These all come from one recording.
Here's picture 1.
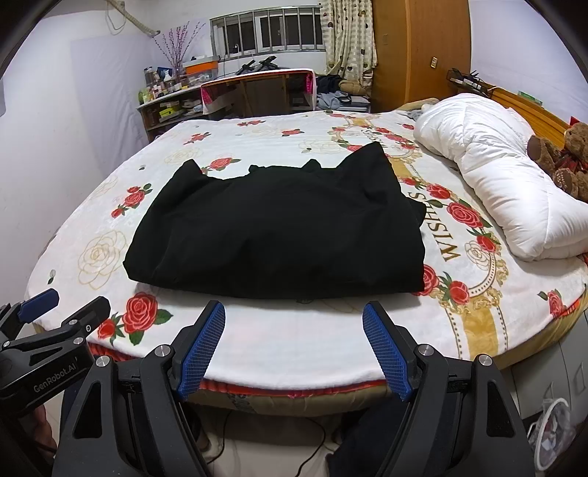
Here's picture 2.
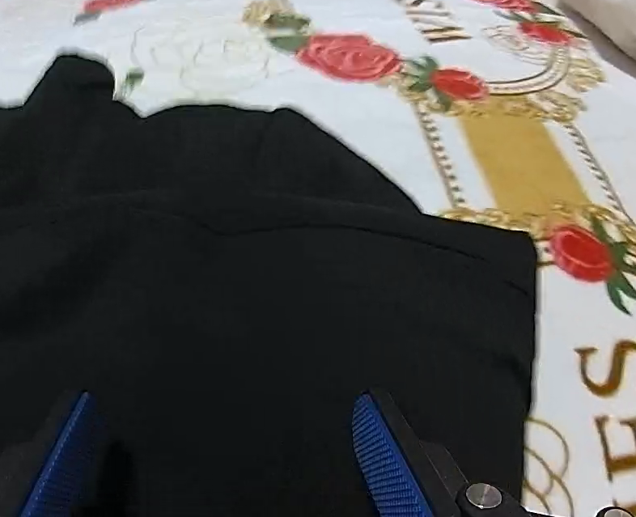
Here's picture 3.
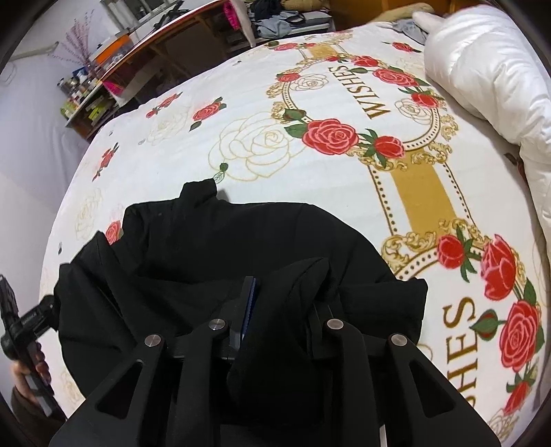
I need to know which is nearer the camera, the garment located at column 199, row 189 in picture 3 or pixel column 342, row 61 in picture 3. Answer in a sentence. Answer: Between the garment located at column 199, row 189 in picture 3 and pixel column 342, row 61 in picture 3, the one closer to the camera is the garment located at column 199, row 189 in picture 3.
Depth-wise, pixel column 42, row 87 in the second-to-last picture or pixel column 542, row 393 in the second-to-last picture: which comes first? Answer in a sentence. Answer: Measured from the camera, the closer of pixel column 42, row 87 in the second-to-last picture and pixel column 542, row 393 in the second-to-last picture is pixel column 542, row 393 in the second-to-last picture.
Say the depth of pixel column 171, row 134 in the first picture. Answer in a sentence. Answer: Pixel column 171, row 134 in the first picture is at a depth of 1069 millimetres.
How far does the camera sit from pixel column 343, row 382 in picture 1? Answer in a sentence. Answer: Pixel column 343, row 382 in picture 1 sits 254 millimetres from the camera.
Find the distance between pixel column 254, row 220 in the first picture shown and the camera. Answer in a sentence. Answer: Looking through the camera, pixel column 254, row 220 in the first picture shown is about 335 millimetres away.
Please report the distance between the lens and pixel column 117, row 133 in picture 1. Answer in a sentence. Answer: The depth of pixel column 117, row 133 in picture 1 is 1249 millimetres.
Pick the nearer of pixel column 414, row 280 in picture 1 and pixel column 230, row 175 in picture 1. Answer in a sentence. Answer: Checking pixel column 414, row 280 in picture 1 against pixel column 230, row 175 in picture 1, the one with less depth is pixel column 414, row 280 in picture 1.
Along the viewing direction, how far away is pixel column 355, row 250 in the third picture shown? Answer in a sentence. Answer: Measured from the camera, pixel column 355, row 250 in the third picture shown is 211 millimetres away.
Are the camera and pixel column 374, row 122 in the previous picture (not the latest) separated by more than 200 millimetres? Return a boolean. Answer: true
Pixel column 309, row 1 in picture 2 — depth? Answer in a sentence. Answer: The picture puts pixel column 309, row 1 in picture 2 at a depth of 523 millimetres.
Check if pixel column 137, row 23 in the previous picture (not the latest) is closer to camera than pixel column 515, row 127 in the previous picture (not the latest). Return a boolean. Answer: false
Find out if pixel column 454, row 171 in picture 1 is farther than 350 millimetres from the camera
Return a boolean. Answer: true
